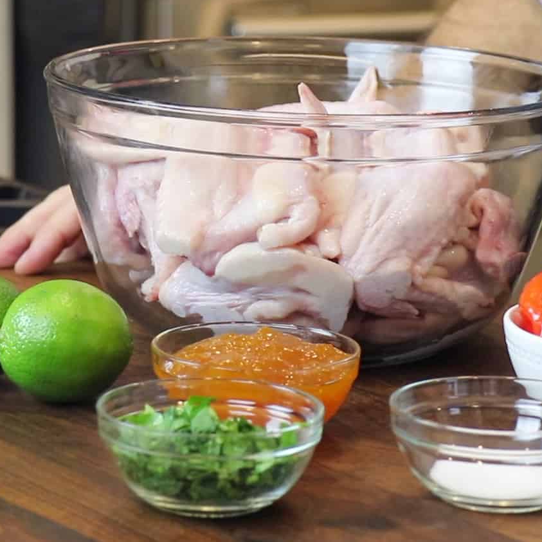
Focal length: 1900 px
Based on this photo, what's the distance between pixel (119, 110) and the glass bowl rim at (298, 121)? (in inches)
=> 3.7
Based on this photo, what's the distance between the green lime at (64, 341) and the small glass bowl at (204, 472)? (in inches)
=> 5.4
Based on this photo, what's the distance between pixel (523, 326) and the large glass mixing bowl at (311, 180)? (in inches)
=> 4.8
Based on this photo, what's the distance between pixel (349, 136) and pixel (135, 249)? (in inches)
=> 5.4
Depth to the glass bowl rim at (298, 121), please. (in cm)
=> 87.6
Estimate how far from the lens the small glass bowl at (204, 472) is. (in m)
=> 0.753
